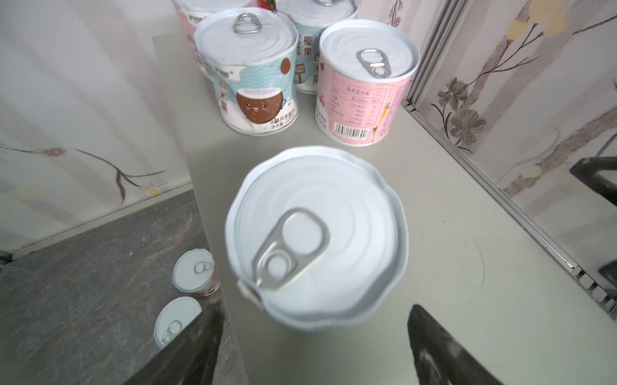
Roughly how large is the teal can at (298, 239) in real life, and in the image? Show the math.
Actual size ≈ 7.4 cm
Edge pixels: (226, 253), (406, 220)
Size in pixels = √((406 - 226)² + (253 - 220)²) = 183 px
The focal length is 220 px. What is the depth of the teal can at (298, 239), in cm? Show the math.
Distance = focal length × actual size / size in pixels = 220 × 7.4 / 183 = 8.9 cm
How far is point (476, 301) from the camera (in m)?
0.136
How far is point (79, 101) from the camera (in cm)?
35.8
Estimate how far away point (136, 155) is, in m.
0.470
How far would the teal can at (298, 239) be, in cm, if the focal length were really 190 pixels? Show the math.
Distance = focal length × actual size / size in pixels = 190 × 7.4 / 183 = 7.7 cm
